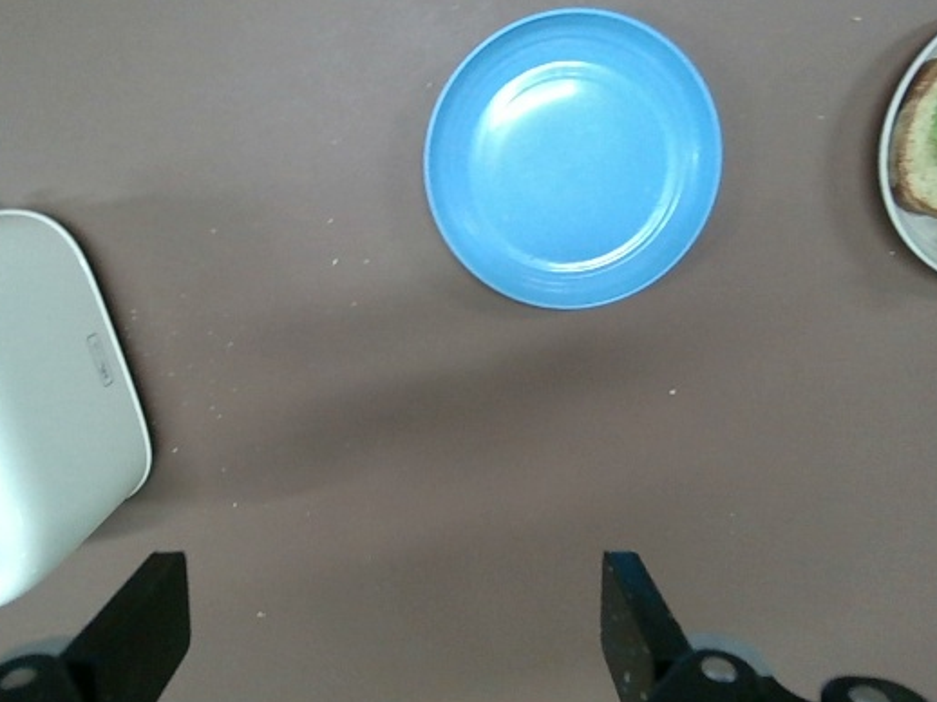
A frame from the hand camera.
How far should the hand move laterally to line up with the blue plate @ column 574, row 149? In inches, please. 4.0 inches to the right
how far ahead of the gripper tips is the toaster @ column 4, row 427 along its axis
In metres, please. 0.221 metres
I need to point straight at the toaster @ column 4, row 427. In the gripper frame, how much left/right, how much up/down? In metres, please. 0.234 metres to the left, then 0.028 metres down
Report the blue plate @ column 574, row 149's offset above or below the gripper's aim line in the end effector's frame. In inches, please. 5.5 inches up
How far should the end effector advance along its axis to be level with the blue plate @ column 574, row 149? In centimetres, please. 33.5 centimetres
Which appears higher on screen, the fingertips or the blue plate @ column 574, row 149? the blue plate @ column 574, row 149
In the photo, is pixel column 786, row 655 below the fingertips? yes
